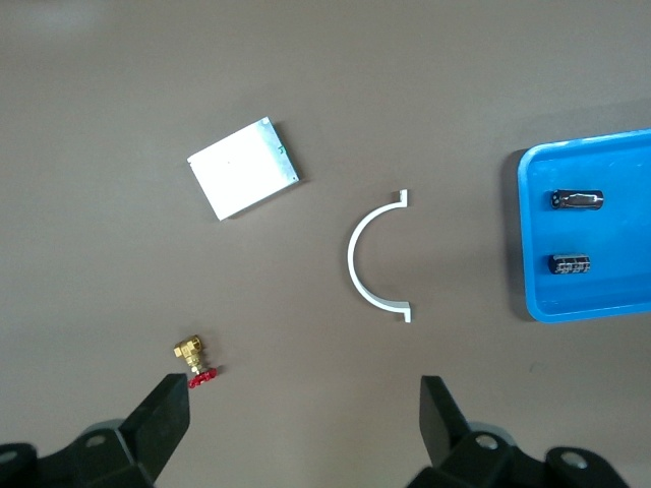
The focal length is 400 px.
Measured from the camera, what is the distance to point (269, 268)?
2.022ft

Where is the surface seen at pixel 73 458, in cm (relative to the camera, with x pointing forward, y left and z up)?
(9.9, 6.4, -5.3)

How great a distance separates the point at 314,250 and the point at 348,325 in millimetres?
132

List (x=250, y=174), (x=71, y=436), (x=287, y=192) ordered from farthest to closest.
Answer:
1. (x=71, y=436)
2. (x=287, y=192)
3. (x=250, y=174)

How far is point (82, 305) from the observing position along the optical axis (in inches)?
24.89

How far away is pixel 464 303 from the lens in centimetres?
61.5

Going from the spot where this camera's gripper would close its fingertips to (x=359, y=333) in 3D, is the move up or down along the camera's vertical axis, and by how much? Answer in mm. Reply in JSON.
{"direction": "down", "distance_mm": 74}

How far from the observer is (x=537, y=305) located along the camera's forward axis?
22.98 inches

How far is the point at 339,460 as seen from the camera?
0.661 meters

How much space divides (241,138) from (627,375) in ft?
2.302

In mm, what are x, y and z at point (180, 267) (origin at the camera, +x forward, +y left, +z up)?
(619, 233, -31)

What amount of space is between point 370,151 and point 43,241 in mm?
532

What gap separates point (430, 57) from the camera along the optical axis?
0.563m

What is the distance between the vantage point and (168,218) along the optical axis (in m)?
0.608

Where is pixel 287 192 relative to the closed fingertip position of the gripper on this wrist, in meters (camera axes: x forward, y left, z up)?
(0.433, 0.052, 0.147)

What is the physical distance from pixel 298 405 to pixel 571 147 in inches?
22.32

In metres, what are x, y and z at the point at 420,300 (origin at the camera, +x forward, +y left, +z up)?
(0.617, -0.144, -0.081)

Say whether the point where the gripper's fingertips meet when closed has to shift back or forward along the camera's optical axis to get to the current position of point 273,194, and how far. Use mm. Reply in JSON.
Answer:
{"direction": "forward", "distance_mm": 434}

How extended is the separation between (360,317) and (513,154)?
33.7 cm

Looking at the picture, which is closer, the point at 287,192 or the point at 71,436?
the point at 287,192

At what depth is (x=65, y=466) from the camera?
99 millimetres

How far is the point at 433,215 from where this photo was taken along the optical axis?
1.956 ft

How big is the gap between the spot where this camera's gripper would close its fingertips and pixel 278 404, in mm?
528

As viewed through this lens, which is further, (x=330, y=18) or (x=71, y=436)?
(x=71, y=436)

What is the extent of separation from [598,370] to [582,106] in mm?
412

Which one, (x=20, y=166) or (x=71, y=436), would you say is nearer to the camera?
(x=20, y=166)

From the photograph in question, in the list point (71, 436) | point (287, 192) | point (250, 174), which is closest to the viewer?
point (250, 174)
